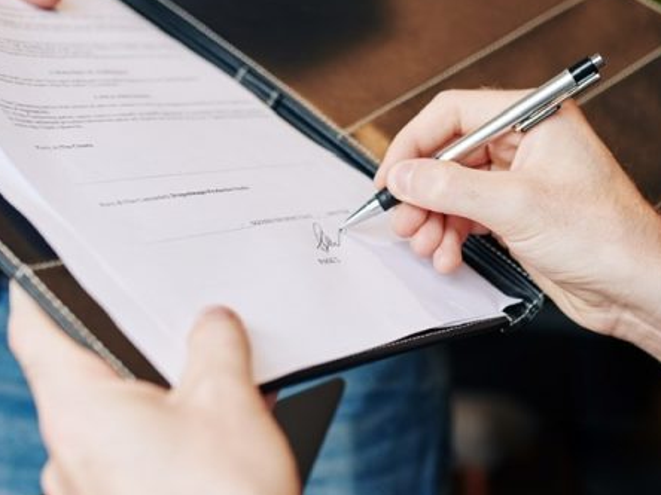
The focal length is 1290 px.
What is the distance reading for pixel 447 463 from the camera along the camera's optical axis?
3.42 feet

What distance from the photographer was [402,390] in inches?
38.5

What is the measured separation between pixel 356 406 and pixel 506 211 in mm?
324

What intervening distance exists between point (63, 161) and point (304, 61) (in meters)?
0.23

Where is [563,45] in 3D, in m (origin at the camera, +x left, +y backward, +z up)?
(-0.15, -0.81, 0.13)

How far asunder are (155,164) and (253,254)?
74 millimetres

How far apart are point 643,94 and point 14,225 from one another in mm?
405

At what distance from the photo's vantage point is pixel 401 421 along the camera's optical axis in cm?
98

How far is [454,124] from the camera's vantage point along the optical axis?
73 centimetres

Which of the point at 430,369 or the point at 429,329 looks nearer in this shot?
the point at 429,329

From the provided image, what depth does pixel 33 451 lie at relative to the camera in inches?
37.1

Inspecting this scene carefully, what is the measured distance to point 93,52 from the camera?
2.38 ft

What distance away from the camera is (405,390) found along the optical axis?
0.98 metres

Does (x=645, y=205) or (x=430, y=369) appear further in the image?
(x=430, y=369)

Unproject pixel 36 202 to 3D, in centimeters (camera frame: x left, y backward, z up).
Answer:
(13, -56, 2)

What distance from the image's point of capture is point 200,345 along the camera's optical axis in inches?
20.4

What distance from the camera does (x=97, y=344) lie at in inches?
20.6

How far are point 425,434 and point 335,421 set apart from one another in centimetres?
8

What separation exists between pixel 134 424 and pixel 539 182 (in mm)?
287

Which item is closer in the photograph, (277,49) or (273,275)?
(273,275)

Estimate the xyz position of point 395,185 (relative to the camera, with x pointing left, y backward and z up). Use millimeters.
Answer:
(-33, -659, 32)

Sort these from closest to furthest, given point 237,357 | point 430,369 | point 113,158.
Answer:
point 237,357 → point 113,158 → point 430,369

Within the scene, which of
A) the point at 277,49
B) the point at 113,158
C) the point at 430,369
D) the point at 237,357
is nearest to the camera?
the point at 237,357
